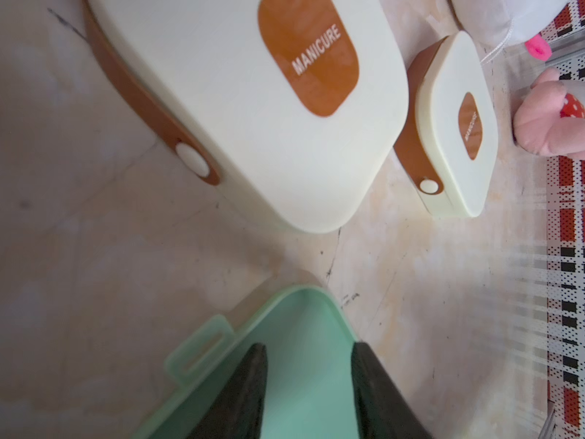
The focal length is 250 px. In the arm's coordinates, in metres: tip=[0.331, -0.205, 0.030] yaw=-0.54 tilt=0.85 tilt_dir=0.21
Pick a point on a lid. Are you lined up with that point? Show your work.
Lid: pixel (306, 379)
Spot straight below the gripper: (289, 346)
Error right in the image ≈ 0.008 m
Error up in the image ≈ -0.016 m
Image right, in the arm's axes = (cos(yaw), sin(yaw)) = (cos(-0.54), sin(-0.54)) = (0.858, -0.514)
Image up, in the arm's axes = (-sin(yaw), cos(yaw)) = (0.514, 0.858)
Move = error right · image right + error up · image up = 0.008 · (0.858, -0.514) + (-0.016) · (0.514, 0.858) = (-0.001, -0.018) m
Goal = tip + move = (0.331, -0.205) + (-0.001, -0.018) = (0.330, -0.223) m
Length of the move = √((-0.001)² + (-0.018)²) = 0.018 m
Lined up (within 0.02 m)? 0.018 < 0.02, so yes
